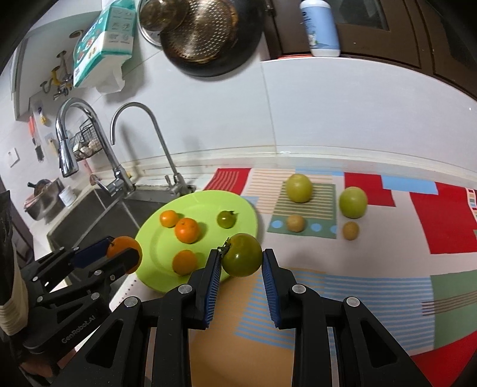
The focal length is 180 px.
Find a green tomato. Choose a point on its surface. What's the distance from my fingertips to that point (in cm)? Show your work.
Where the fingertips would meet: pixel (242, 255), depth ≈ 12.9 cm
Green tomato: pixel (242, 254), depth ≈ 10.6 cm
Ahead = object depth − fingertip depth = 10.6 − 12.9 = -2.3 cm
Right of the fingertips ≈ 0.0 cm
Down from the fingertips ≈ -0.7 cm
Straight-line distance = √(ahead² + right² + down²) = √((-2.3)² + 0.0² + (-0.7)²) = 2.4 cm
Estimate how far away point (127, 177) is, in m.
0.527
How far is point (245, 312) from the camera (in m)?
0.185
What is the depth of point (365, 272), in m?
0.182
